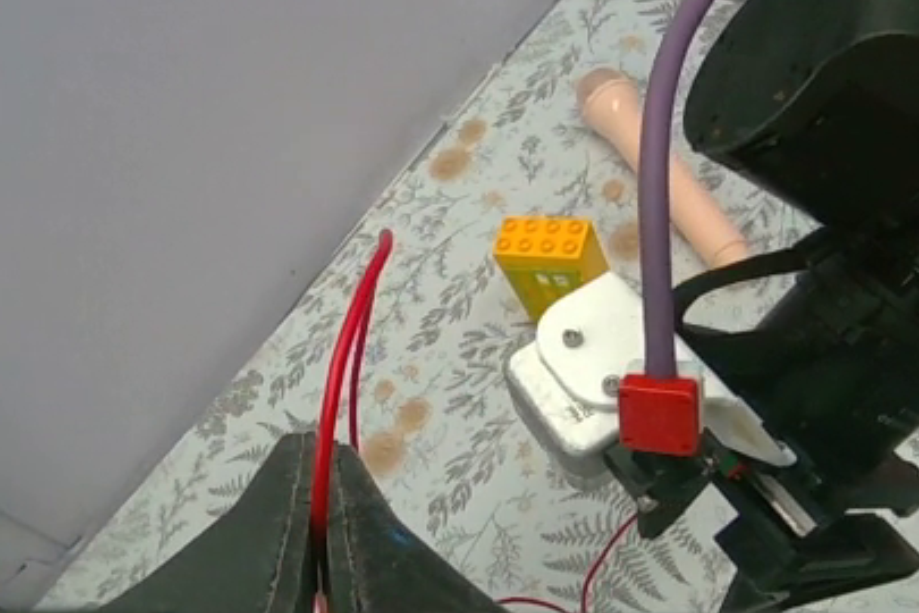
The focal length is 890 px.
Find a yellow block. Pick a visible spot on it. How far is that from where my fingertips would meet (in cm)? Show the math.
Where the fingertips would meet: at (321, 459), depth ≈ 14.9 cm
Yellow block: at (545, 257), depth ≈ 60.9 cm
Forward = object depth - fingertip depth = 60.9 - 14.9 = 46.0 cm
Right of the fingertips ≈ 14.9 cm
Down from the fingertips ≈ -8.2 cm
Total distance = √(forward² + right² + down²) = √(46.0² + 14.9² + (-8.2)²) = 49.0 cm
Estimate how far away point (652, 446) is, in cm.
22.5
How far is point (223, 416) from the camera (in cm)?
81.6
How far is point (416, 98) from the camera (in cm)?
84.4
